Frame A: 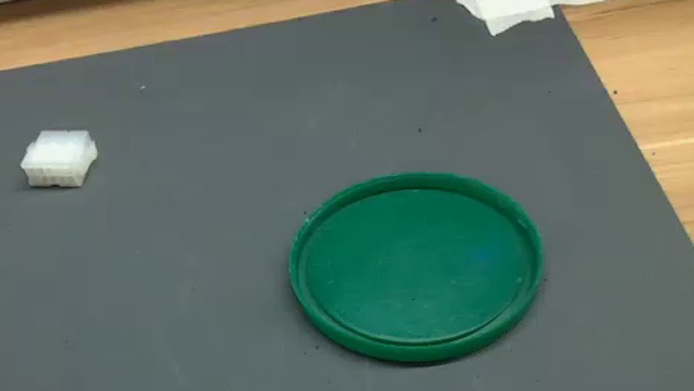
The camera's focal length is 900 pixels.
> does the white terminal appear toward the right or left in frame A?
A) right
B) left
B
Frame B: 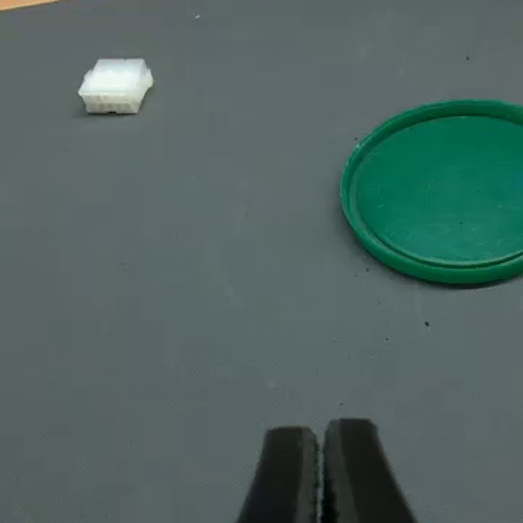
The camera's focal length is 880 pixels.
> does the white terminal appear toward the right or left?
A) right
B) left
B
